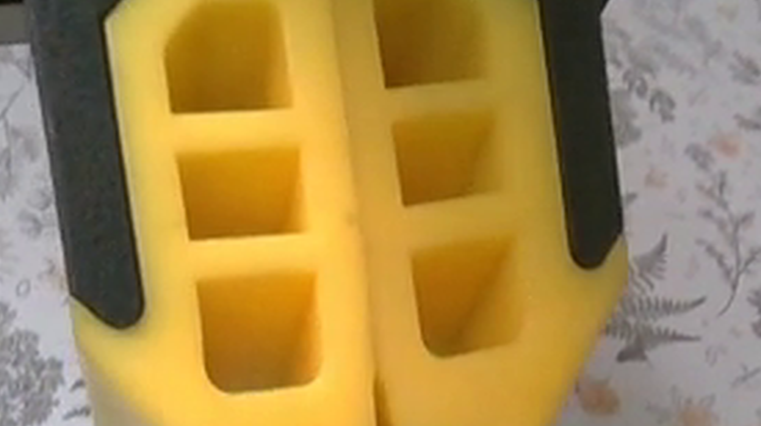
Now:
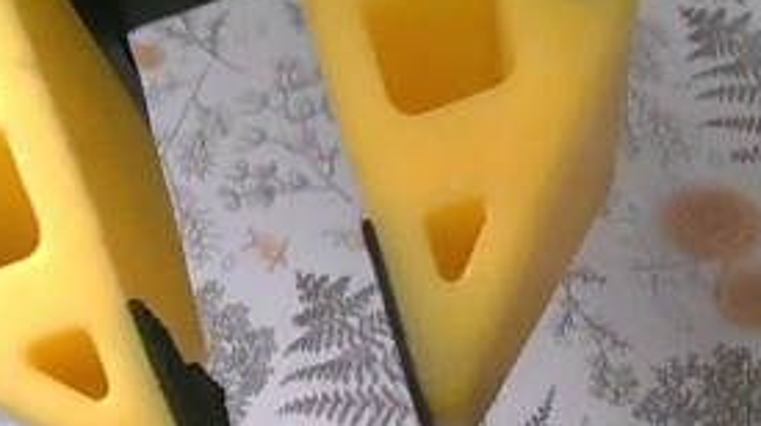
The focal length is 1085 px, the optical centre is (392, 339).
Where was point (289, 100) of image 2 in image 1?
hidden
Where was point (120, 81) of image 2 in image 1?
moved
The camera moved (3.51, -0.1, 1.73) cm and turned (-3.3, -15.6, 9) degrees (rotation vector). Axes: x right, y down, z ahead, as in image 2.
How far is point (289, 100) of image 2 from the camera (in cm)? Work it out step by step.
Match in image 1: hidden, so can't triangulate
Depth ≈ 48.6 cm
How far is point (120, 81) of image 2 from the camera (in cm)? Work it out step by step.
Match in image 1: it moved, so can't triangulate
Depth ≈ 12.6 cm
